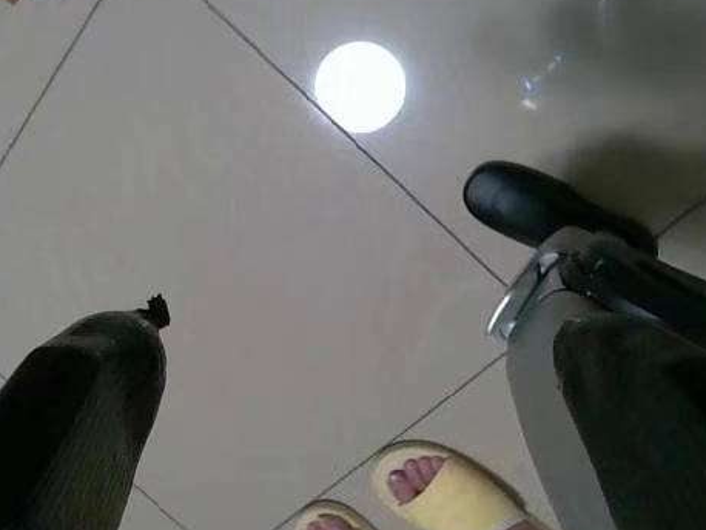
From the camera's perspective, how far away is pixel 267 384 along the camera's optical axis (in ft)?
2.561

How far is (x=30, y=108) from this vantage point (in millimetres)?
701

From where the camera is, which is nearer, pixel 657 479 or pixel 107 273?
pixel 657 479

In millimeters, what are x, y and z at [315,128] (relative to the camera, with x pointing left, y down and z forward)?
(40, -143, 657)

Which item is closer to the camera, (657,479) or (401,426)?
(657,479)

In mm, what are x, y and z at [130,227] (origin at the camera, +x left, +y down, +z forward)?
(267, -45, 737)

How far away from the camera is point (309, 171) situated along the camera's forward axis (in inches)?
26.56

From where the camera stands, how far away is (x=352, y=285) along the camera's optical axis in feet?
2.337

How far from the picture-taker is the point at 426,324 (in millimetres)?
714

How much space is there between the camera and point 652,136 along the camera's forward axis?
60.1cm

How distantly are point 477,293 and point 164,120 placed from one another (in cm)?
39.1

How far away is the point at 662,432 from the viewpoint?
2.96 inches

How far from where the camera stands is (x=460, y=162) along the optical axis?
644 millimetres

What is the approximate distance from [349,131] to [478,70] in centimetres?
14.0

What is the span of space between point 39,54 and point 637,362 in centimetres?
74.6

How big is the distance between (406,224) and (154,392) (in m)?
0.594

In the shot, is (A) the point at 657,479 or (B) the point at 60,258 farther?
(B) the point at 60,258

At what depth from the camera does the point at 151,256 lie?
2.450ft

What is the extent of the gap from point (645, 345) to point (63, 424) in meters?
0.071

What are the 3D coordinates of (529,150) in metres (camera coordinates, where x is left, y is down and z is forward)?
(-0.172, -0.112, 0.626)

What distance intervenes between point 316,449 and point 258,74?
1.535 feet
